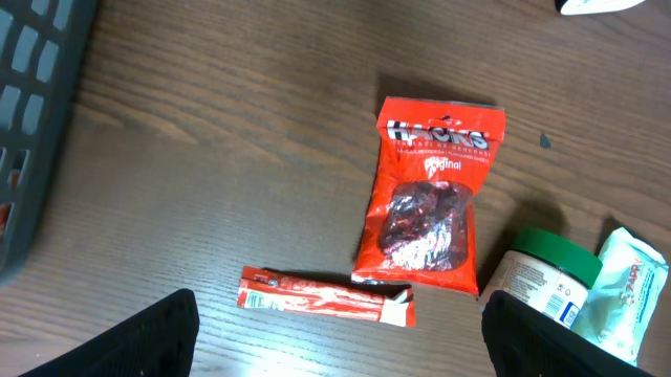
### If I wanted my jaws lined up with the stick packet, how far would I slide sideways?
Left: 1.1 cm

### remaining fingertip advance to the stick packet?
14.8 cm

